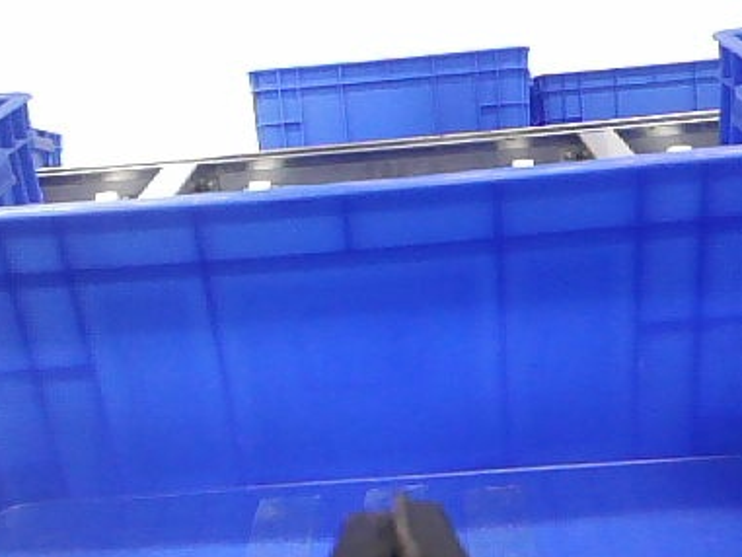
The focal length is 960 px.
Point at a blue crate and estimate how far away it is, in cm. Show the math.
Location: (423, 96)
Edge pixels: (257, 110), (528, 86)
Size in pixels = sqrt((528 - 257)**2 + (110 - 86)**2) = 272 px
Real size ~ 41.8 cm
Depth = focal length * real size / size in pixels = 960 * 41.8 / 272 = 147.5 cm
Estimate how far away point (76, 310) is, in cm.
46.2
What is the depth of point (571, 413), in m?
0.482
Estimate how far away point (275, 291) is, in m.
0.456
